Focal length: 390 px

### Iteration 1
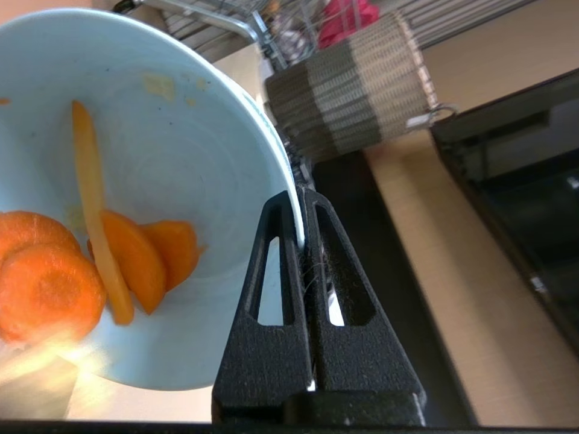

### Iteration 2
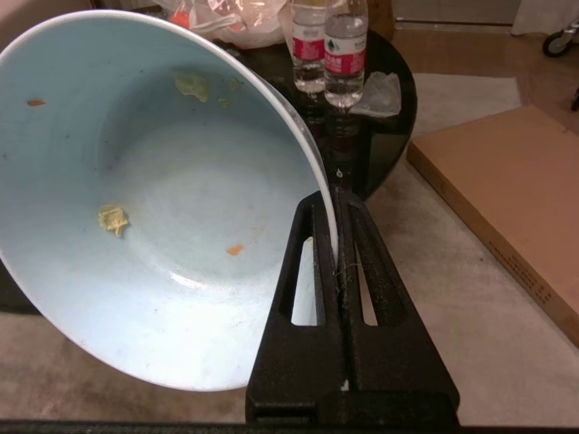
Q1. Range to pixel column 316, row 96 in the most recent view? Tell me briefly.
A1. Depth: 710 mm.

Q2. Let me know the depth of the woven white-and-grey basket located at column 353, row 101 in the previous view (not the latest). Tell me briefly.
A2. 942 mm.

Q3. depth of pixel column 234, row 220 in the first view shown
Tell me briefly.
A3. Depth: 156 mm.

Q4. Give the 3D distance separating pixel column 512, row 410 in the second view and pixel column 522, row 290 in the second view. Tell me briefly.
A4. Estimated: 280 mm.

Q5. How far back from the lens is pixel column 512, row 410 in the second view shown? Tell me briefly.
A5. Approximately 707 mm.

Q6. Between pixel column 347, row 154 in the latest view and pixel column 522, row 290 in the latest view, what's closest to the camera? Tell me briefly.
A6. That would be pixel column 347, row 154 in the latest view.

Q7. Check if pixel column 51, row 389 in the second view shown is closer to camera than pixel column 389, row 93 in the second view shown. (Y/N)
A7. N

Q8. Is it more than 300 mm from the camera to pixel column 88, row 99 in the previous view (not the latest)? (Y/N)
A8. N

